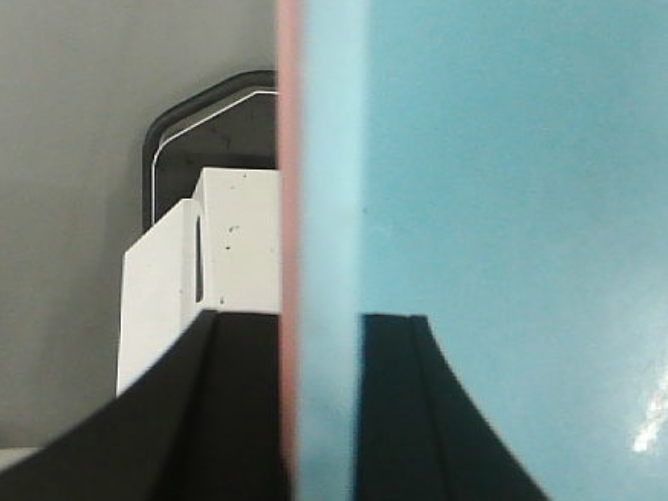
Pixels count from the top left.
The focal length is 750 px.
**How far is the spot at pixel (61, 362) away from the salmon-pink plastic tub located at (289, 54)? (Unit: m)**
~1.069 m

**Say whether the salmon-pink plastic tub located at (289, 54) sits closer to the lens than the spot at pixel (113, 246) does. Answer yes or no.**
yes

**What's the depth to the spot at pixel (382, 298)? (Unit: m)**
~0.193 m

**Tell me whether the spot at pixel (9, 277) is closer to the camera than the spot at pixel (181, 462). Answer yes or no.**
no

